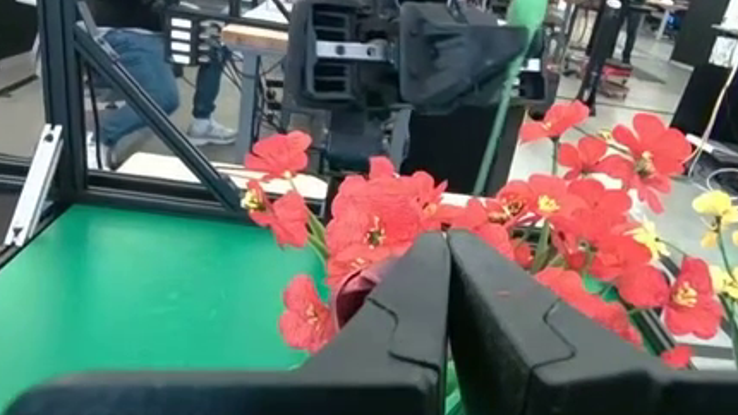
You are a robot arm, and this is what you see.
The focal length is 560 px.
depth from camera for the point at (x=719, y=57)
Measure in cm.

359.7

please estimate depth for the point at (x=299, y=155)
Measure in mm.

244

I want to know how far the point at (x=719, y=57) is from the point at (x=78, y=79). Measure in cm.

409.5

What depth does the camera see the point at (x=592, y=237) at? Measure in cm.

21.4

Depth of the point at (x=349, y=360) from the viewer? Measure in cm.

6.1

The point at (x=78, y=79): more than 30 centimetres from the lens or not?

Yes

